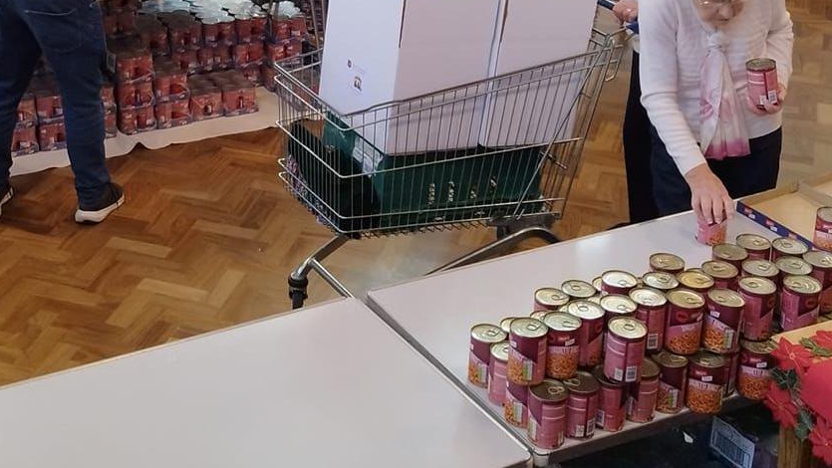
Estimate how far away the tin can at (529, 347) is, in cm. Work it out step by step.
Endpoints: (527, 317), (527, 386)
Physical span ≈ 13.4 cm
Span in the image = 386 − 317 = 69 px
Focal length ≈ 1460 px
Depth = focal length × physical span ÷ span in the image = 1460 × 13.4 ÷ 69 = 283.5 cm
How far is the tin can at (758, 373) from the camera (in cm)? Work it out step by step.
Endpoints: (759, 341), (751, 400)
Physical span ≈ 11.9 cm
Span in the image = √((759 − 751)² + (400 − 341)²) = 60 px
Depth = focal length × physical span ÷ span in the image = 1460 × 11.9 ÷ 60 = 289.6 cm
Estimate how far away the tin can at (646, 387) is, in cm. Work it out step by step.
Endpoints: (650, 359), (640, 423)
Physical span ≈ 12.8 cm
Span in the image = √((650 − 640)² + (423 − 359)²) = 65 px
Depth = focal length × physical span ÷ span in the image = 1460 × 12.8 ÷ 65 = 287.5 cm
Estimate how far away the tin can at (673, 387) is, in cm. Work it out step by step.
Endpoints: (669, 352), (669, 414)
Physical span ≈ 12.3 cm
Span in the image = 414 − 352 = 62 px
Depth = focal length × physical span ÷ span in the image = 1460 × 12.3 ÷ 62 = 289.6 cm
